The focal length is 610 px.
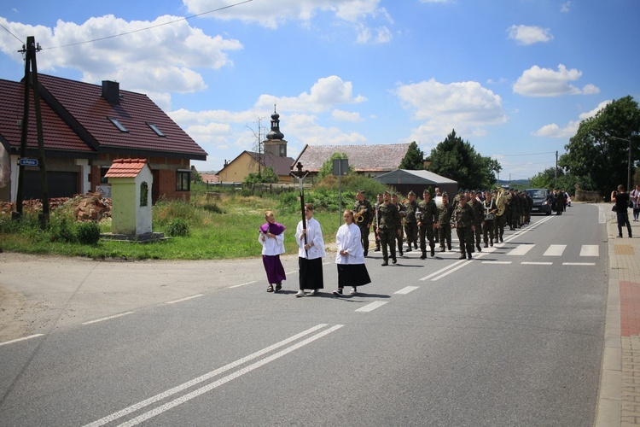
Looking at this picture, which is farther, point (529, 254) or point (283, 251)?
point (529, 254)

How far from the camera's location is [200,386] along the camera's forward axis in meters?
5.41

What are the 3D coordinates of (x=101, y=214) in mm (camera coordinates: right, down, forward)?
(-8340, 49, 23172)

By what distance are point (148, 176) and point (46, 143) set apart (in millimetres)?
11595

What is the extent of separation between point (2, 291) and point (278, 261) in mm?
4924

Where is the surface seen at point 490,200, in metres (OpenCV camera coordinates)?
(5.96, -0.46, 21.20)

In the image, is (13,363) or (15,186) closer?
(13,363)

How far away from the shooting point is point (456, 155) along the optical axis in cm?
7031

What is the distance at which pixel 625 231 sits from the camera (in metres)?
24.2

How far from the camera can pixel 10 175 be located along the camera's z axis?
27.0m

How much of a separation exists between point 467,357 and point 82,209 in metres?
19.2

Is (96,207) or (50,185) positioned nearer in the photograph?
(96,207)

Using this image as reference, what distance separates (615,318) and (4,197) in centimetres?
2614

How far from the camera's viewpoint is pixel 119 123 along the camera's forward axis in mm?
34750

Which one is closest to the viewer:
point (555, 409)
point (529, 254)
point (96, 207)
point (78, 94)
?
point (555, 409)

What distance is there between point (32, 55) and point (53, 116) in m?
14.3

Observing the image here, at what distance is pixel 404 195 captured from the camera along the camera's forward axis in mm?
47906

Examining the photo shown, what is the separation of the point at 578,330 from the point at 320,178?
44.7m

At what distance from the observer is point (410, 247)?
18.4 meters

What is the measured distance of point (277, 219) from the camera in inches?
1173

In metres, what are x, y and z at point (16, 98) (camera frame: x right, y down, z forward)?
(-15.14, -5.73, 30.23)

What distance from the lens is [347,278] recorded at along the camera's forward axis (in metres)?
10.6

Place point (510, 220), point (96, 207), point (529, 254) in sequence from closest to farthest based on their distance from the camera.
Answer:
point (529, 254) → point (96, 207) → point (510, 220)
